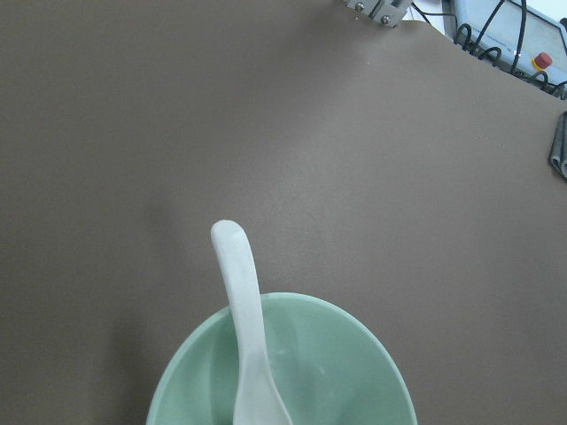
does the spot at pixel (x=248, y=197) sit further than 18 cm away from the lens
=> yes
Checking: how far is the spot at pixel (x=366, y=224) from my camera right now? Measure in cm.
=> The spot at pixel (x=366, y=224) sits about 32.9 cm away.
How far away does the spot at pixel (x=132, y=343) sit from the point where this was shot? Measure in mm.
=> About 227 mm.
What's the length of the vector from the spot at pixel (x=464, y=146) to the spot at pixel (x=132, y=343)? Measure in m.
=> About 0.364 m.
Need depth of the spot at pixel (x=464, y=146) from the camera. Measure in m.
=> Approximately 0.426 m.
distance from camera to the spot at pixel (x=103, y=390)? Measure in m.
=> Around 0.213 m.
